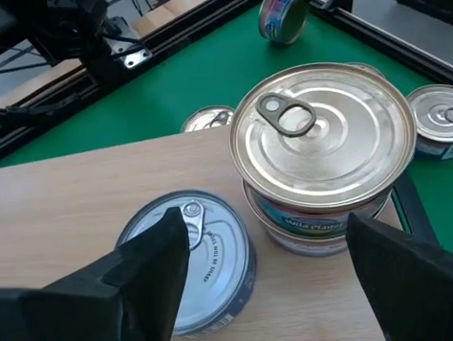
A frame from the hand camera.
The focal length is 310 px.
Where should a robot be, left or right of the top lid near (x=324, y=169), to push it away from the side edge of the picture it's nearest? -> right
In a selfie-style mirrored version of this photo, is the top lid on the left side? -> yes
